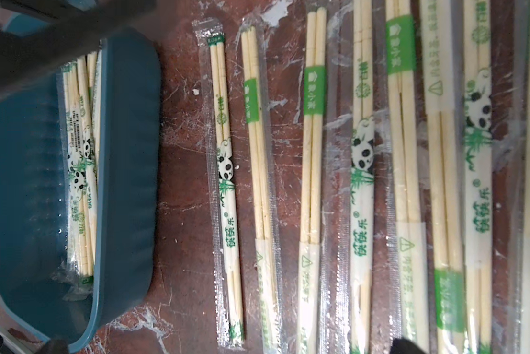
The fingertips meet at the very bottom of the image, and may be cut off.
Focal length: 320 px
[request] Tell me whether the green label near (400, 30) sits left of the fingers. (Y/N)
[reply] N.
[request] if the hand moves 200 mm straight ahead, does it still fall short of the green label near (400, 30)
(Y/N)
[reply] N.
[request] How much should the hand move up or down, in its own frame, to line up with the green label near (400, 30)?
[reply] Up 72 mm.
